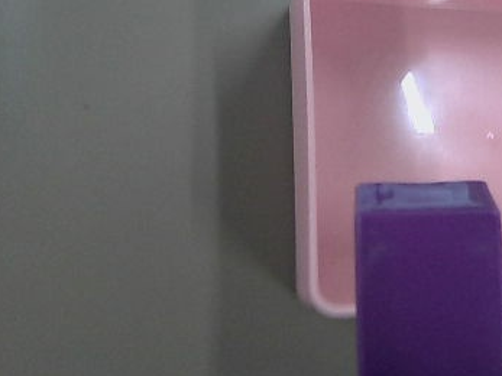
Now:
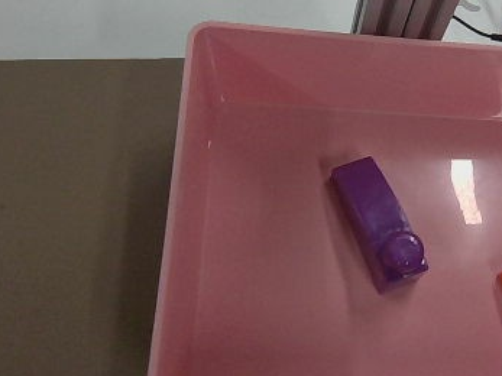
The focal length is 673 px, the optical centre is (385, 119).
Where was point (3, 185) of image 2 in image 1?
[86, 83]
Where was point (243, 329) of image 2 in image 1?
[345, 214]
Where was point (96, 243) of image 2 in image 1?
[190, 138]
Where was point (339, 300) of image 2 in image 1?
hidden
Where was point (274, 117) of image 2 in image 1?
[347, 12]
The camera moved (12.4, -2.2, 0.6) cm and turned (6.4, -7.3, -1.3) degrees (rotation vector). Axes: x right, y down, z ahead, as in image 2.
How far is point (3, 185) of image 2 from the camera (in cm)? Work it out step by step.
Match in image 1: (86, 83)
Lens distortion: small
With the camera's turn undone = (86, 83) rotated by (-6.4, 7.3, 1.3) degrees = (184, 153)
Shift in x = 184 - 3 = 181 px
Pixels from centre = 184 - 385 = -201 px
Depth = (focal length * move right - pixels from centre * move ahead) / shift = (673 * 12.4 - (-201) * 0.6) / 181 = (8345.2 - (-120.6)) / 181 = 8465.8 / 181 = 46.8 cm
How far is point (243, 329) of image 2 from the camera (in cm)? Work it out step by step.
Match in image 1: (345, 214)
Lens distortion: small
With the camera's turn undone = (345, 214) rotated by (-6.4, 7.3, 1.3) degrees = (428, 292)
Shift in x = 428 - 243 = 185 px
Pixels from centre = 428 - 385 = 43 px
Depth = (focal length * move right - pixels from centre * move ahead) / shift = (673 * 12.4 - 43 * 0.6) / 185 = (8345.2 - 25.8) / 185 = 8319.4 / 185 = 45.0 cm
